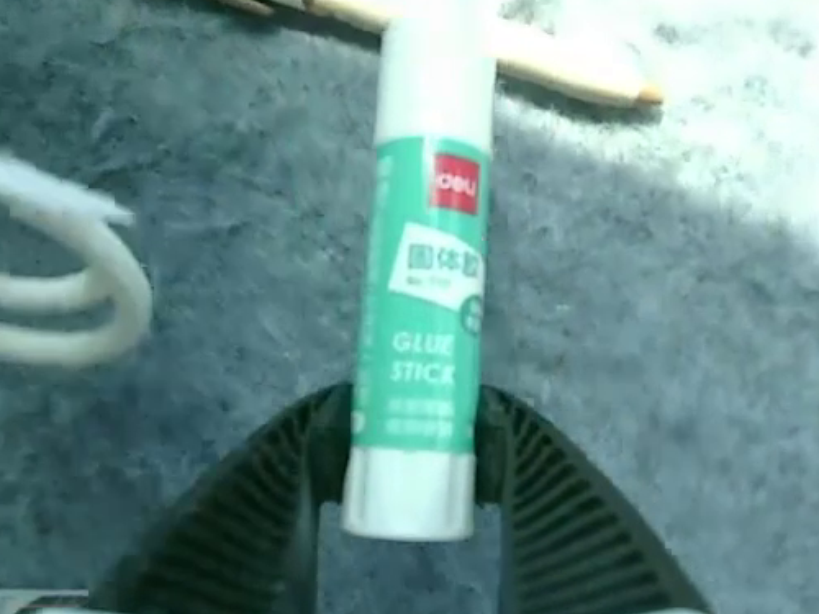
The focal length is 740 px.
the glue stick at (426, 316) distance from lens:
11.9 centimetres
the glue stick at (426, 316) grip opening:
2.0 centimetres
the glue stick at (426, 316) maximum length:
8.6 centimetres
